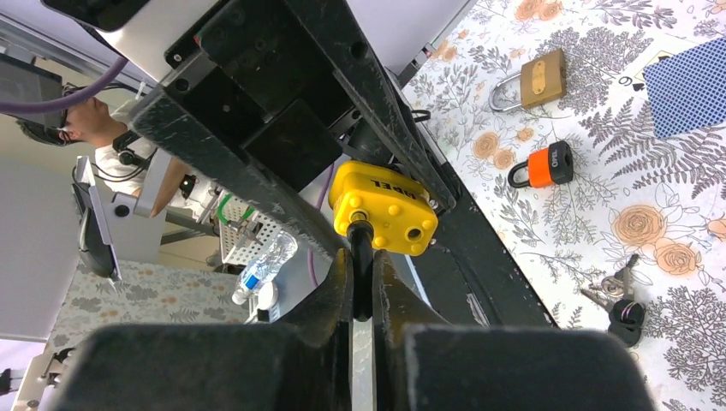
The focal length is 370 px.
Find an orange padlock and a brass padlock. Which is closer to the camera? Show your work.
Orange padlock: at (548, 164), depth ≈ 39.9 cm
Brass padlock: at (540, 76), depth ≈ 45.2 cm
Comparison: 39.9 < 45.2
Closer to the camera: orange padlock
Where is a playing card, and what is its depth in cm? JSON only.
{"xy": [663, 47], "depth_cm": 37.3}
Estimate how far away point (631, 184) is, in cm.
35.3
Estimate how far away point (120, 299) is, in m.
1.930
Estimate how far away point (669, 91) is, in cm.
35.5
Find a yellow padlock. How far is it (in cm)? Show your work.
Pixel: (371, 190)
Opposite edges: (331, 188), (434, 230)
Span in the image = √((434 − 331)² + (230 − 188)²) = 111 px
Physical span ≈ 5.2 cm
Depth = focal length × physical span ÷ span in the image = 370 × 5.2 ÷ 111 = 17.3 cm
